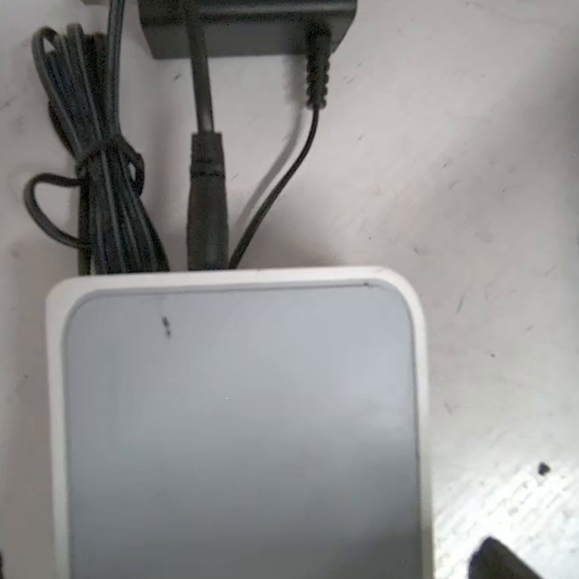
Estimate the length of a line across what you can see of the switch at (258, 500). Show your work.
Real size ≈ 7.0 cm
Edge pixels: (53, 508), (427, 495)
Size in pixels = √((427 − 53)² + (508 − 495)²) = 374 px
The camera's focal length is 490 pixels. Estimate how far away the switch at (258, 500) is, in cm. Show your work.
Distance = focal length × real size ÷ size in pixels = 490 × 7.0 ÷ 374 = 9.2 cm
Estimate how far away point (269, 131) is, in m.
0.129
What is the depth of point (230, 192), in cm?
12.7
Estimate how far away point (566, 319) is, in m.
0.124
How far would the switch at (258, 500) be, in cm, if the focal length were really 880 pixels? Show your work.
Distance = focal length × real size ÷ size in pixels = 880 × 7.0 ÷ 374 = 16.5 cm
